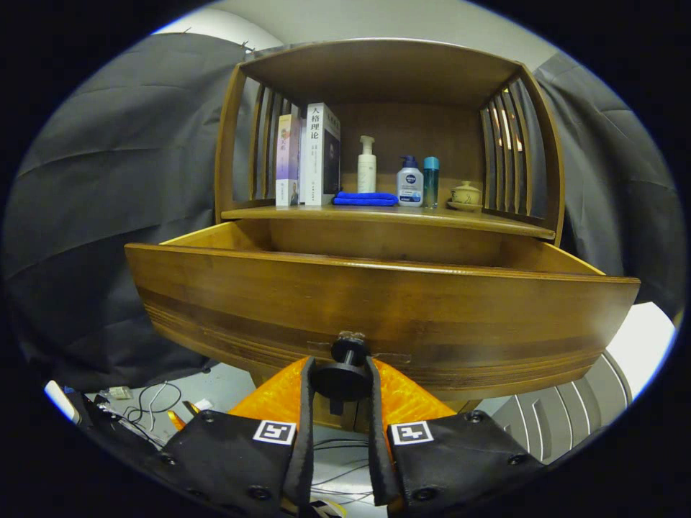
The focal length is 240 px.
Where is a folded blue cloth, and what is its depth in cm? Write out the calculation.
Pixel: (365, 196)
Edges: (334, 198), (397, 199)
Apparent size = sqrt((397 - 334)^2 + (199 - 198)^2) = 63 px
True size: about 13.3 cm
Distance from the camera = focal length * true size / apparent size = 240 * 13.3 / 63 = 50.7 cm
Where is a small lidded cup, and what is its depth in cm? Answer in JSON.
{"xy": [466, 194], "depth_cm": 47.6}
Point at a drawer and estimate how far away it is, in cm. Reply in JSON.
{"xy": [376, 316], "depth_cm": 14.7}
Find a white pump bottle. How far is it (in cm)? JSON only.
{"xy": [367, 165], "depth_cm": 49.4}
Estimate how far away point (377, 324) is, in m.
0.15
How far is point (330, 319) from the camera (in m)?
0.15
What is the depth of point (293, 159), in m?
0.43
